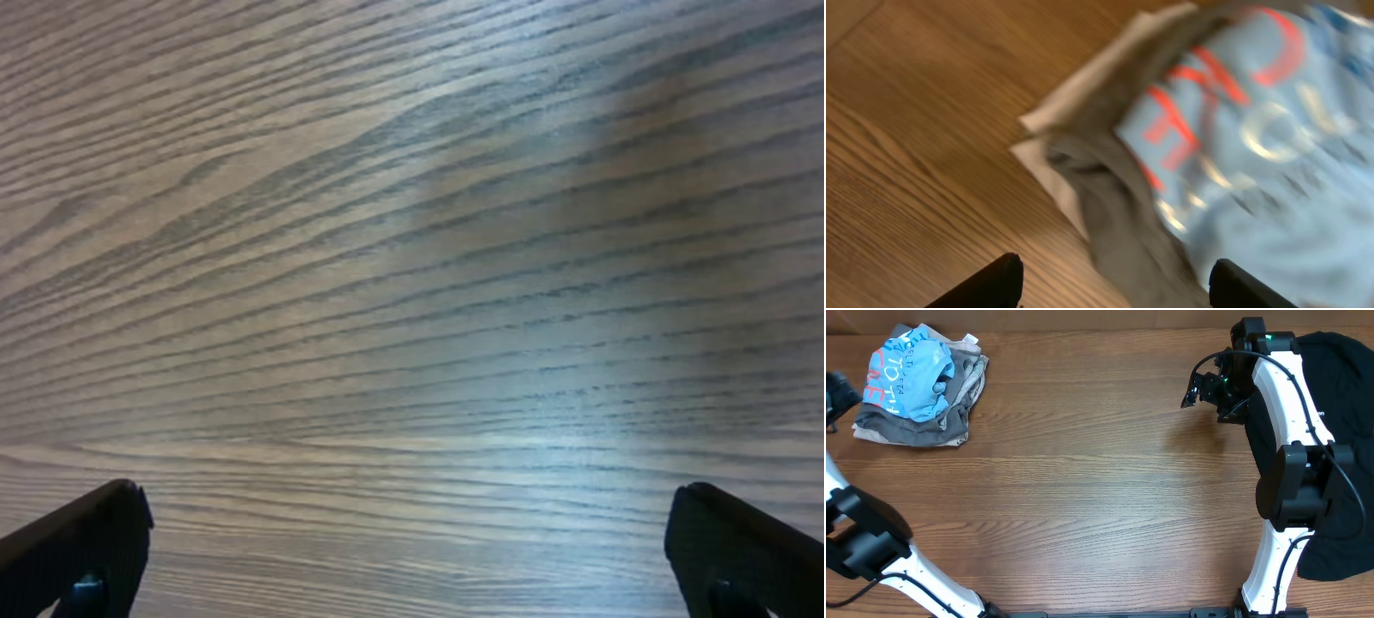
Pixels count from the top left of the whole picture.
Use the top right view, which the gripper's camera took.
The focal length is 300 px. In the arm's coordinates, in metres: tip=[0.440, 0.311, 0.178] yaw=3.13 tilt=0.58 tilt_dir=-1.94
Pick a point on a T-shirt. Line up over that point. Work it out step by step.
T-shirt: at (1264, 155)
Where the gripper would land: (1074, 218)
Error right in the picture ≈ 0.113 m
Error up in the picture ≈ 0.049 m
Picture right, in the arm's axes = (cos(yaw), sin(yaw)) = (cos(3.13), sin(3.13)) = (-1.000, 0.012)
Picture up, in the arm's axes = (-sin(yaw), cos(yaw)) = (-0.012, -1.000)
Move = error right · picture right + error up · picture up = 0.113 · (-1.000, 0.012) + 0.049 · (-0.012, -1.000) = (-0.114, -0.048) m
Goal = tip + move = (0.440, 0.311) + (-0.114, -0.048) = (0.326, 0.263) m
Distance to move = √((-0.114)² + (-0.048)²) = 0.124 m
Already lined up (within 0.02 m)? 0.124 ≥ 0.02, so no
